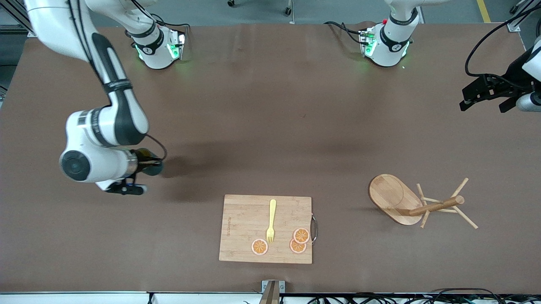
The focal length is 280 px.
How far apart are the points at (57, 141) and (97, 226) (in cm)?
42.3
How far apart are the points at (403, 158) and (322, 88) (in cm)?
45.4
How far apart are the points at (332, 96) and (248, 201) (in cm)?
58.8
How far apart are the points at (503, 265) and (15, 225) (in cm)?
177.4
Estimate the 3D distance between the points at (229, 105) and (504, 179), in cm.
113.6
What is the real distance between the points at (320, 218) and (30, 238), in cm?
107.3
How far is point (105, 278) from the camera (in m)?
0.980
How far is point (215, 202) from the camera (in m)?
1.075
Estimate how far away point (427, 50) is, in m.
1.308
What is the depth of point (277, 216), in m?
1.031
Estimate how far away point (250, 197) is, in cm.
106.0
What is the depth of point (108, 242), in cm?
102.5
